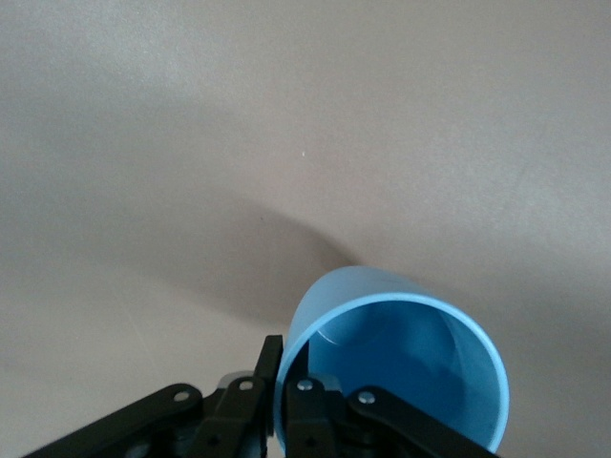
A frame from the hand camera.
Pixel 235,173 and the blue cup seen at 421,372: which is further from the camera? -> pixel 235,173
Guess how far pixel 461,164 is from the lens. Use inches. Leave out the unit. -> 8.5
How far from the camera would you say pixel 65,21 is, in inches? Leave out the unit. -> 8.2
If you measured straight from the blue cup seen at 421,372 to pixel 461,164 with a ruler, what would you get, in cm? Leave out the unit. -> 12.0
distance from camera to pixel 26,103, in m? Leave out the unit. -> 0.220
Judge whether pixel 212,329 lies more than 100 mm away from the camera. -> yep
